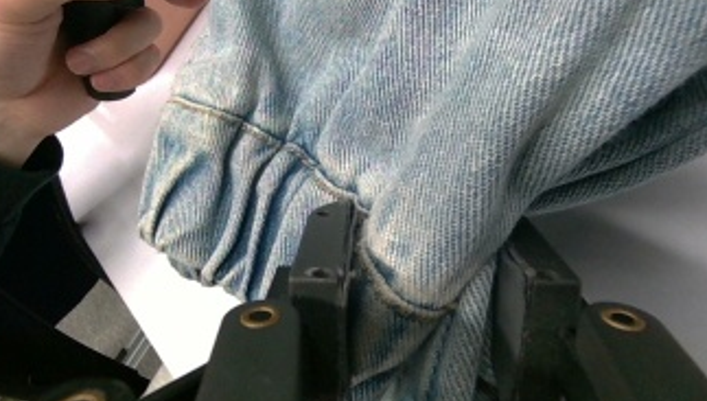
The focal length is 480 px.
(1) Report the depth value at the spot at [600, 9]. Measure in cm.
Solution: The depth is 6.1 cm.
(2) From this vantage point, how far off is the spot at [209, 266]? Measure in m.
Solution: Close to 0.143 m.
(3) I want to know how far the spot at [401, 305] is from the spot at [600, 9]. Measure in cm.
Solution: Close to 5.3 cm.
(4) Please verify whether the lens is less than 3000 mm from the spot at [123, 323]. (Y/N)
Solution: Y
